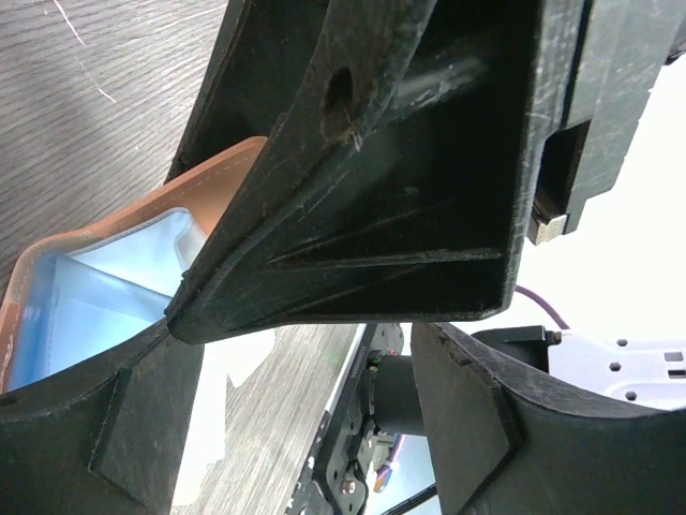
Question: Quick one: depth of the surface at (x=143, y=406)? Tell me briefly.
Answer: Approximately 9.3 centimeters.

Question: Distance of the surface at (x=435, y=461) from camera < 8 centimeters? (yes/no)
Answer: no

Question: Quick one: the surface at (x=166, y=220) or the surface at (x=119, y=203), which is farther out from the camera? Answer in a sentence.
Answer: The surface at (x=119, y=203) is further.

Question: Please compute the straight-line distance between the surface at (x=521, y=197) and the surface at (x=80, y=111). Tell me briefly.
Answer: 15.3 centimeters or so.

Question: distance from camera to the surface at (x=521, y=197)? Answer in a sentence.
Answer: I'd estimate 7.2 centimeters.

